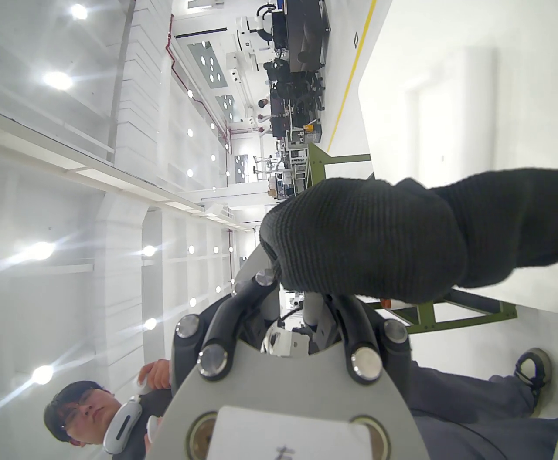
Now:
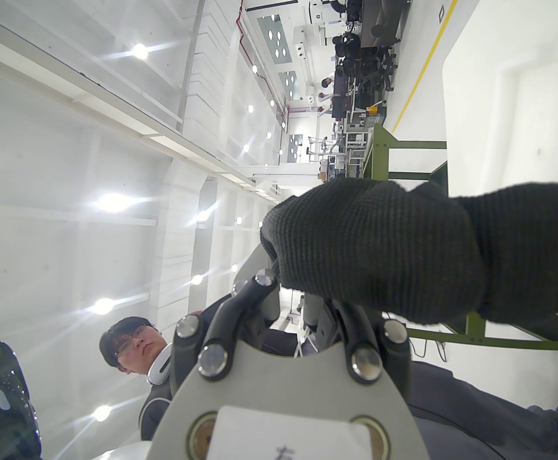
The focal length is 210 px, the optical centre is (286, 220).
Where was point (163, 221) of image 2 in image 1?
[102, 264]
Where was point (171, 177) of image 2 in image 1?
[107, 212]
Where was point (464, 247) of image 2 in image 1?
moved
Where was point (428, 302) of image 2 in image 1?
moved
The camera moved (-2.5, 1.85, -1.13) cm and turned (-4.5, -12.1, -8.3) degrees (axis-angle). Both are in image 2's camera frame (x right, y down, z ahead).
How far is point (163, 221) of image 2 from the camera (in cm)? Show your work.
Same point in image 1: (102, 264)
Lens distortion: too large to triangulate
Estimated depth ≈ 398.5 cm
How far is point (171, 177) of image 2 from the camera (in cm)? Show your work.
Same point in image 1: (107, 212)
Lens distortion: too large to triangulate
Estimated depth ≈ 405.7 cm
